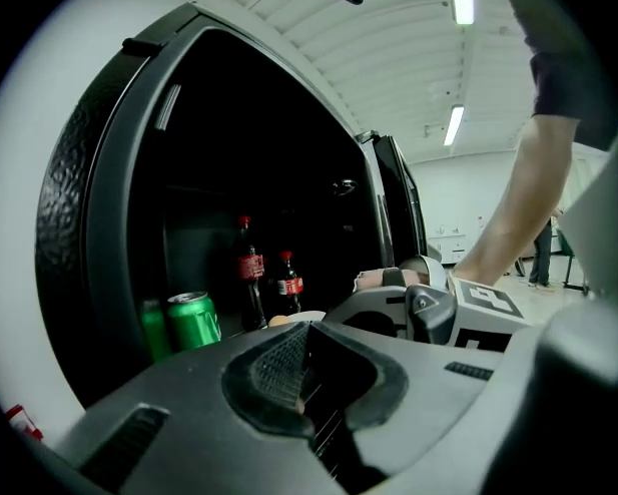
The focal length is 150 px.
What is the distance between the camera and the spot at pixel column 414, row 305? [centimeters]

About 9.4 centimeters.

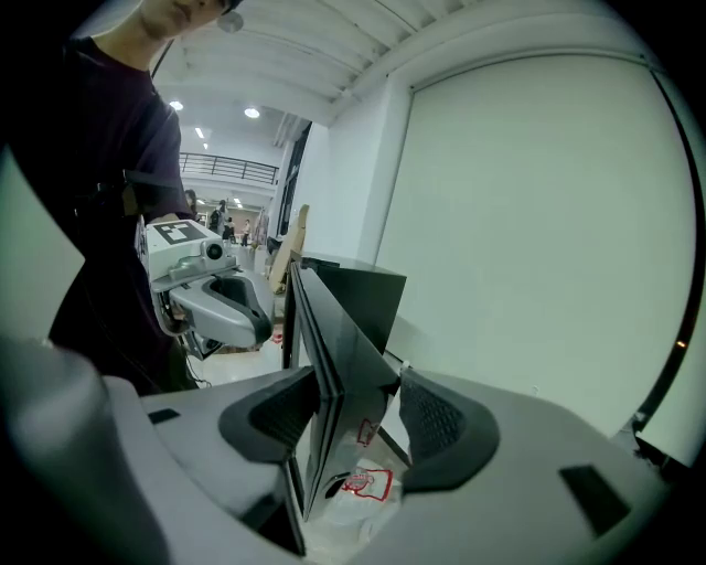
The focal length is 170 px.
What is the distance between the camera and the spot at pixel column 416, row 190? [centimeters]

About 95.8 centimeters.

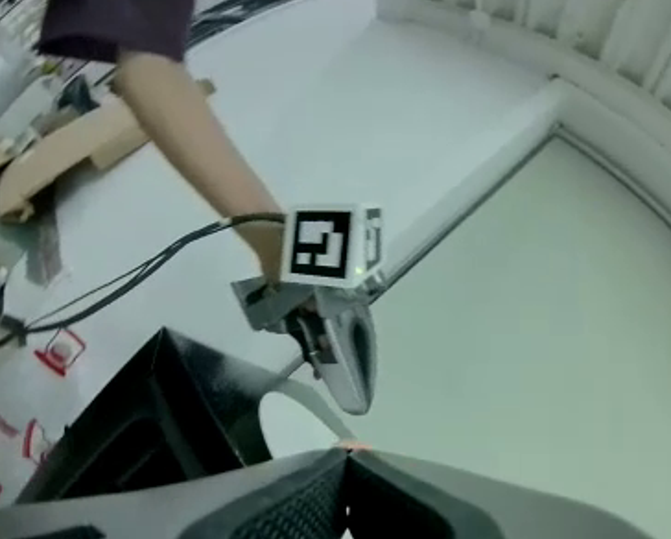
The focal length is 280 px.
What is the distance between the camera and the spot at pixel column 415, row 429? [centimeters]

About 67.7 centimeters.

